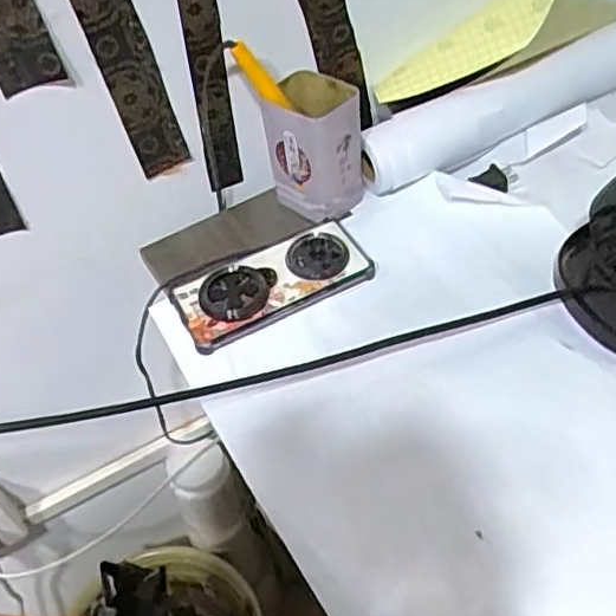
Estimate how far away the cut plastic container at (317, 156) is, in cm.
64.5
